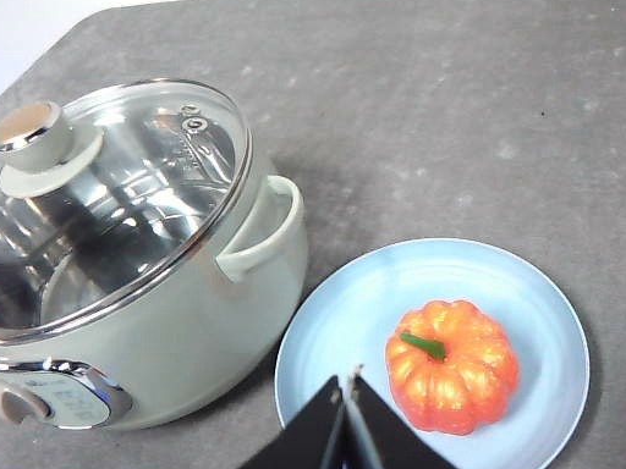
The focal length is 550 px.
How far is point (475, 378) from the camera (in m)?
0.305
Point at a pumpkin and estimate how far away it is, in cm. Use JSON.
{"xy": [454, 364], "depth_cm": 31.2}
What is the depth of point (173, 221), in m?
0.480
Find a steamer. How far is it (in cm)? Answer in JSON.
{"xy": [177, 321], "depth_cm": 32.2}
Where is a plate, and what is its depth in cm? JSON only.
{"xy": [544, 346], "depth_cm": 35.9}
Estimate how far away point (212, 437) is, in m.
0.388
